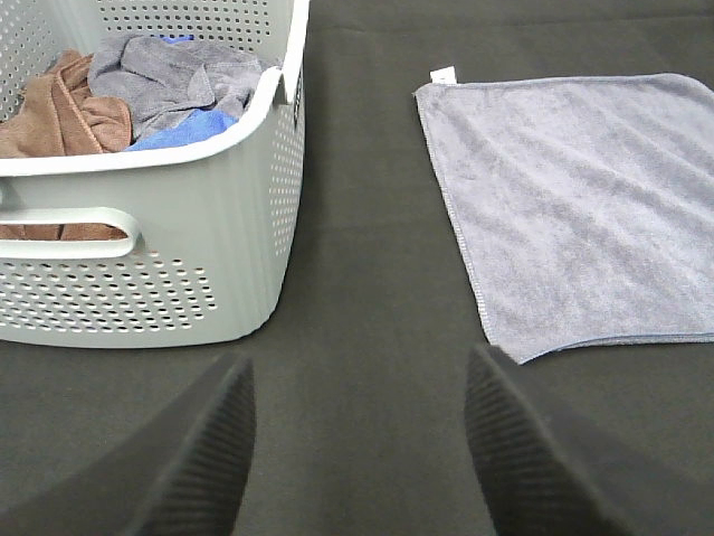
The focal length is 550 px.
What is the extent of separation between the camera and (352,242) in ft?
1.536

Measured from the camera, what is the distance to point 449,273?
1.474 feet

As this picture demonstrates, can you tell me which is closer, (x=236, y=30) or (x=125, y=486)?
(x=125, y=486)

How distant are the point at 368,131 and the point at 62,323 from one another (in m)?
0.328

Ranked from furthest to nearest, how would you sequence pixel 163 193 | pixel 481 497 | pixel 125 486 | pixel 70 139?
pixel 70 139
pixel 481 497
pixel 163 193
pixel 125 486

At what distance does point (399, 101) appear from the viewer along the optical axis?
58.5 cm

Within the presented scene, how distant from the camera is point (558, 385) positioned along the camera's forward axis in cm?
39.3

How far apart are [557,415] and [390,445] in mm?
293

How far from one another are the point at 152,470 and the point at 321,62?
0.611m

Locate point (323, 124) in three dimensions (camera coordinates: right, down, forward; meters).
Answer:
(-0.034, -0.147, 0.561)

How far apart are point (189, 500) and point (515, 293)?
38.9 centimetres

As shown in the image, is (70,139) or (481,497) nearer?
(481,497)

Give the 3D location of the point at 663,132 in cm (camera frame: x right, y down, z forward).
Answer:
(30.8, -13.6, 55.5)

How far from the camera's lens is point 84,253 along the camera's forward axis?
296 millimetres

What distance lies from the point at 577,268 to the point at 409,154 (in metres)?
0.188

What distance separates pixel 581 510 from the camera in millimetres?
68

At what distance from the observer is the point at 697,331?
1.378 ft

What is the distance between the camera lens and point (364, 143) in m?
0.544

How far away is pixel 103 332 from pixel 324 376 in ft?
0.503

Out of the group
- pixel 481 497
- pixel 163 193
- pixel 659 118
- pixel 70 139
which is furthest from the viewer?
pixel 659 118

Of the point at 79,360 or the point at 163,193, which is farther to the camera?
the point at 79,360

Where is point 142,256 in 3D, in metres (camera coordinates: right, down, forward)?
(-0.119, -0.006, 0.307)

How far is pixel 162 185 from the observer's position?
26.2 cm
